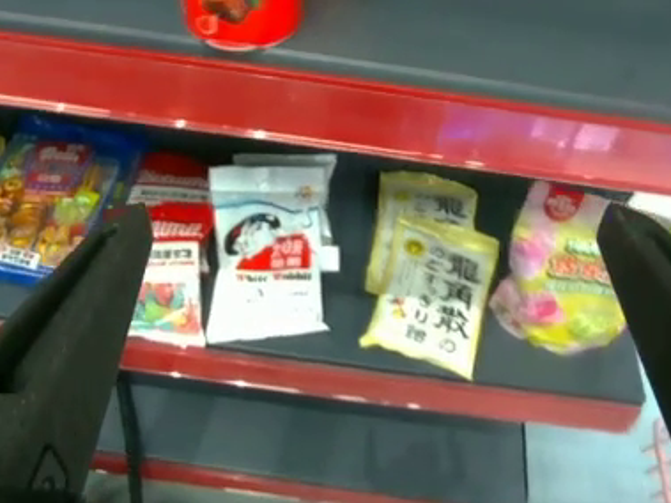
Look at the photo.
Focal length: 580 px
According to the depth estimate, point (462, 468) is 98.8 centimeters from the camera.
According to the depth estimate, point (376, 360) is 67.0 centimeters from the camera.
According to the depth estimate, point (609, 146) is 32.8 centimeters from the camera.
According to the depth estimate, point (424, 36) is 34.0 centimeters from the camera.
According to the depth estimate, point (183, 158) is 79.7 centimeters from the camera.
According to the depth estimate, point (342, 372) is 66.9 centimeters from the camera.
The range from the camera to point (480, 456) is 100.0 centimeters.
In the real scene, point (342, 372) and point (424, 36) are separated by 42.5 centimeters, point to point.
